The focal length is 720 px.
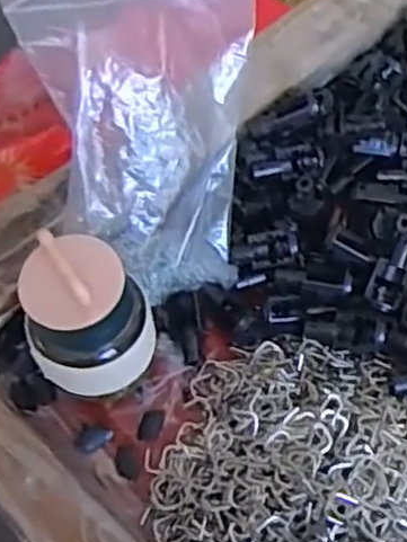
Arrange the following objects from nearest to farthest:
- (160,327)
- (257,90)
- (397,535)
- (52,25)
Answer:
(397,535)
(52,25)
(160,327)
(257,90)

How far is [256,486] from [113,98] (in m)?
0.257

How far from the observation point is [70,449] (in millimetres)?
480

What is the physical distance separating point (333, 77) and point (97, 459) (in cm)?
37.5

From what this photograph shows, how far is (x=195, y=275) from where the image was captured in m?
0.529

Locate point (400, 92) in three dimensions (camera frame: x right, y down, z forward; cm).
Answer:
(16.5, -14.9, 60.6)

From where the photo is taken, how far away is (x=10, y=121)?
3.161 feet

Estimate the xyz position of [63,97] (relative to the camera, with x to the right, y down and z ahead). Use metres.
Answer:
(-0.089, -0.111, 0.475)

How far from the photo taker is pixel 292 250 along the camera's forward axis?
50.6 cm

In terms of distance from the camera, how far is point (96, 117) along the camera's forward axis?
18.39 inches

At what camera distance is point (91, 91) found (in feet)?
1.528

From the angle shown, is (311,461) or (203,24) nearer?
(311,461)

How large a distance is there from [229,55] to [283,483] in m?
0.284

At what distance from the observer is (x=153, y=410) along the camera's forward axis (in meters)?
0.494

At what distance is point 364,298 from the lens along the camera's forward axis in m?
0.492

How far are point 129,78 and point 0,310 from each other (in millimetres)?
186

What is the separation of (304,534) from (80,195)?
0.258 metres

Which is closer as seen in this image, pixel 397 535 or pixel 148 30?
pixel 397 535

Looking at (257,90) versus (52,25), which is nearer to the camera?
(52,25)

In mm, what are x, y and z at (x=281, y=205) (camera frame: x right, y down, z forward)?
(59, -50, 553)

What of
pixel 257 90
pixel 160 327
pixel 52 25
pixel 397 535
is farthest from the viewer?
pixel 257 90

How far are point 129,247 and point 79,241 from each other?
0.121 meters

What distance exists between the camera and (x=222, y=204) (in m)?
0.519
